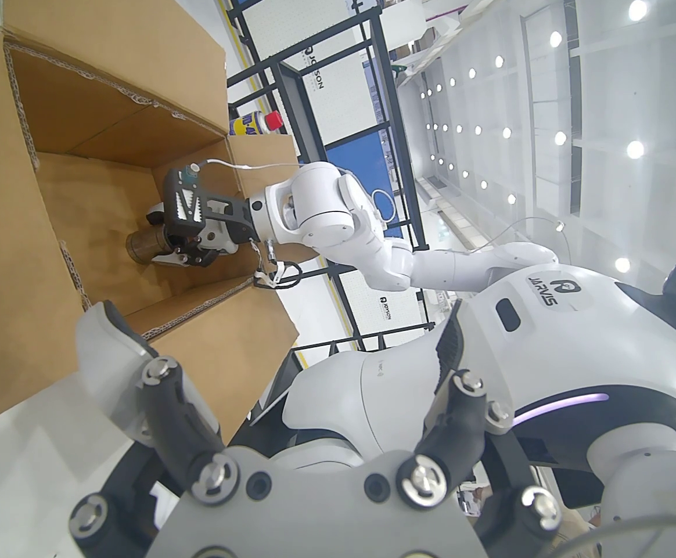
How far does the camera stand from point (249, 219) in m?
0.351

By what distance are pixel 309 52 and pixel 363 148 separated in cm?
98.8

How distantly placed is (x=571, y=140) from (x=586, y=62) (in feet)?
3.346

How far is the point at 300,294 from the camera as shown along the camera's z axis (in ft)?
8.769

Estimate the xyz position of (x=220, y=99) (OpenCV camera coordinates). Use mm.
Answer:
(-170, -261, 392)

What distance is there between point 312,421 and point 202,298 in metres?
0.332

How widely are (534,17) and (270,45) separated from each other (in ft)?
13.201

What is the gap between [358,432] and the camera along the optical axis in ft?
1.559

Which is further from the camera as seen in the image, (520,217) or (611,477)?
(520,217)

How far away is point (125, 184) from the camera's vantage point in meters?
0.391

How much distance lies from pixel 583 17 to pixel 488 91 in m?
1.644

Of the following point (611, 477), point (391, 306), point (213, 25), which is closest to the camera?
point (611, 477)

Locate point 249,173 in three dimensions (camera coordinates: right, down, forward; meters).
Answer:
(-0.145, -0.172, 0.451)

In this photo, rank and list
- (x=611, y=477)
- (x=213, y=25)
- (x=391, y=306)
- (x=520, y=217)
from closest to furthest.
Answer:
(x=611, y=477), (x=213, y=25), (x=391, y=306), (x=520, y=217)

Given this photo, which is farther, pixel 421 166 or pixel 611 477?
pixel 421 166

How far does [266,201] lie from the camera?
0.355 meters

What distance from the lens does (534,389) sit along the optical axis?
33.5cm

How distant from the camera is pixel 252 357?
334 mm

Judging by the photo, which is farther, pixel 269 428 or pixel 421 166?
pixel 421 166

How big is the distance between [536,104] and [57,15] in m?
5.745

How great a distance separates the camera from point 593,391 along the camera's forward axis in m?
0.295

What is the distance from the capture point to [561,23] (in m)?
3.626

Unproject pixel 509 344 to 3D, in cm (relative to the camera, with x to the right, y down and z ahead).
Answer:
(22.9, 8.8, 37.8)
